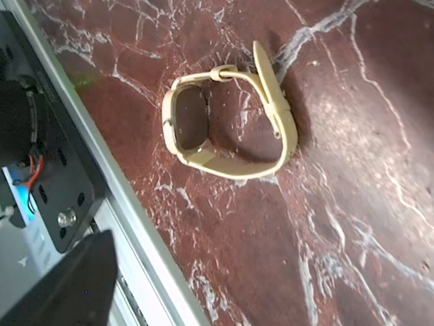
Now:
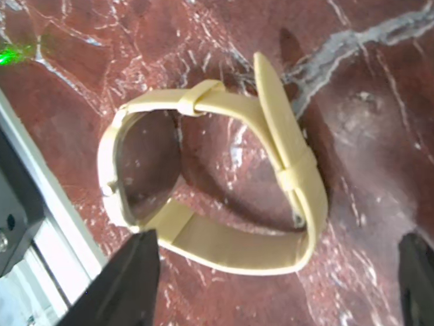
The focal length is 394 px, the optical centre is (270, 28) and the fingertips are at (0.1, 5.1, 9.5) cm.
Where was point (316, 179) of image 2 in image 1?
[290, 118]
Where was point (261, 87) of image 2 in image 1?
[258, 62]
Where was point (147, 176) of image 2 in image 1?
[188, 137]
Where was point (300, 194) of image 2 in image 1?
[278, 118]
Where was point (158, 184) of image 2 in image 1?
[195, 143]
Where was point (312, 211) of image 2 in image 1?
[285, 130]
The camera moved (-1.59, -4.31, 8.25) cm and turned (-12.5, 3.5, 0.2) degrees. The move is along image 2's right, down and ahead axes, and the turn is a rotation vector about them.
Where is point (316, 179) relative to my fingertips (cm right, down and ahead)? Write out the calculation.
Same point in image 1: (290, 118)
Lens distortion: small
Without the rotation = (290, 118) rotated by (12.5, -3.5, -0.2) degrees = (266, 30)
Shift in y = 30 - 179 = -149 px
Pixels from centre = 30 - 28 = 2 px
Depth = (focal length * move down - pixels from centre * move ahead) / shift = (394 * (-4.31) - 2 * 8.25) / (-149) = (-1698.14 - 16.5) / (-149) = -1714.64 / (-149) = 11.5 cm
Right of the camera ~ 1.3 cm
Down from the camera ~ 4.1 cm
From the fingertips = (right, down, depth) - fingertips = (1.3, 4.1, 11.5) - (0.1, 5.1, 9.5) = (1.2, -1.0, 2.0) cm
If I closed now, would that point be between the fingertips? no
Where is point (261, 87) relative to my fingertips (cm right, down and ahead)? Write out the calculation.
Same point in image 1: (258, 62)
Lens distortion: small
Without the rotation = (258, 62) rotated by (12.5, -3.5, -0.2) degrees = (234, -24)
Shift in y = -24 - 87 = -111 px
Pixels from centre = -24 - 28 = -52 px
Depth = (focal length * move down - pixels from centre * move ahead) / shift = (394 * (-4.31) - (-52) * 8.25) / (-111) = (-1698.14 - (-429)) / (-111) = -1269.14 / (-111) = 11.4 cm
Right of the camera = (x - centre x) * depth / focal length = (261 - 270) * 11.4 / 394 = -0.3 cm
Down from the camera = (y - centre y) * depth / focal length = (87 - 28) * 11.4 / 394 = 1.7 cm
From the fingertips = (right, down, depth) - fingertips = (-0.3, 1.7, 11.4) - (0.1, 5.1, 9.5) = (-0.4, -3.4, 1.9) cm
If I closed now, would that point be between the fingertips? no
